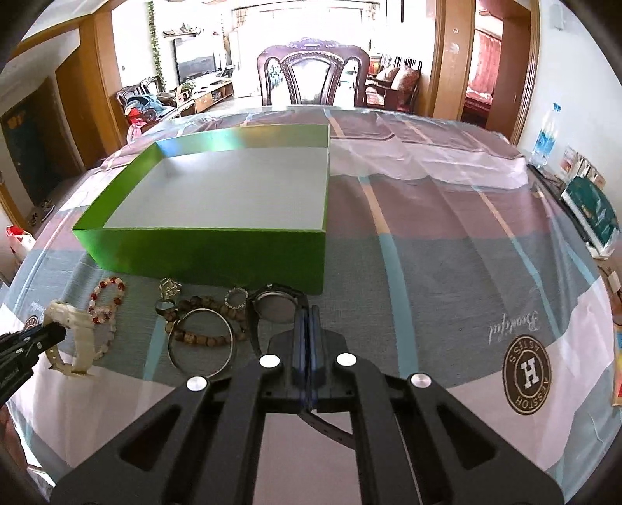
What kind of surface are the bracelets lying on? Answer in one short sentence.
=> They are lying on a table covered with a striped cloth.
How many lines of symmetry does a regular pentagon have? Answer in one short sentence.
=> A regular pentagon has five lines of symmetry.
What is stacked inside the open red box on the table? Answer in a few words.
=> The box is green and looks empty.
Along the viewing direction, how far away is the spot at (137, 326), in centimeters?
=> The spot at (137, 326) sits about 17.7 cm away.
What's the distance to the spot at (401, 372) from the camera position, in centimeters?
=> Approximately 15.3 cm.
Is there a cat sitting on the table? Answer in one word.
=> No
Checking: how far is the spot at (116, 145) from my camera right now, in centimeters?
=> About 215.5 cm.
Tell me which of the spot at (210, 144) and the spot at (277, 307) sits nearer to the lens.
=> That's the spot at (277, 307).
